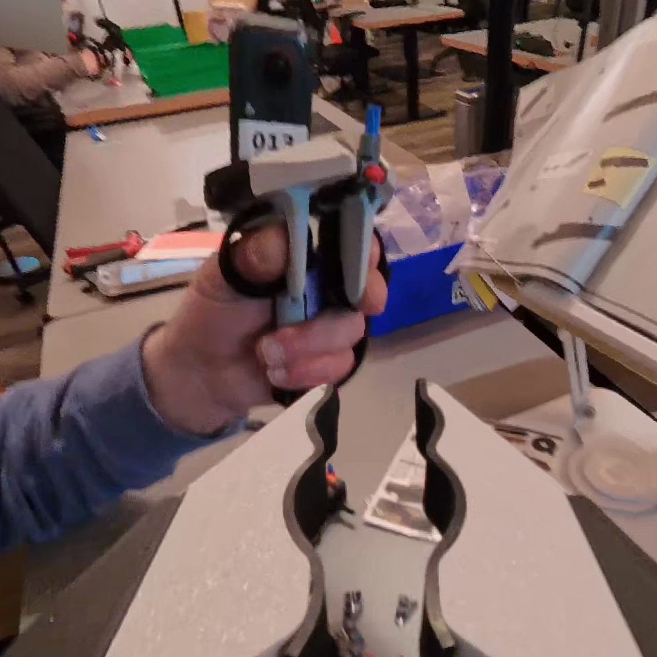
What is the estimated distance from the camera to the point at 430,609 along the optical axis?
0.066 metres

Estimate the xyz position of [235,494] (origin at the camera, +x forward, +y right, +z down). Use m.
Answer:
(0.091, -0.016, 0.029)

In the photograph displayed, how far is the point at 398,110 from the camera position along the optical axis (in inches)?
187.48

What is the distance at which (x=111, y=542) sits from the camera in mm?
468

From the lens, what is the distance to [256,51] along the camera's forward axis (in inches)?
12.93

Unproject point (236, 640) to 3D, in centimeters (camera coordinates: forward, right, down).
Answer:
(6.4, -1.2, 4.0)

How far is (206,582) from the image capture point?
2.88 inches

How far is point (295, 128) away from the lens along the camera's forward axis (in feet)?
1.141

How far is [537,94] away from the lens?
549 millimetres

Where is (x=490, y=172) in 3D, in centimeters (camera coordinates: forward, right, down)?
(68.5, 19.8, -17.2)

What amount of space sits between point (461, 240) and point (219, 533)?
63.7cm

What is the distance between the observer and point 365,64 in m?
4.835

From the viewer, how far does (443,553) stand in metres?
0.078
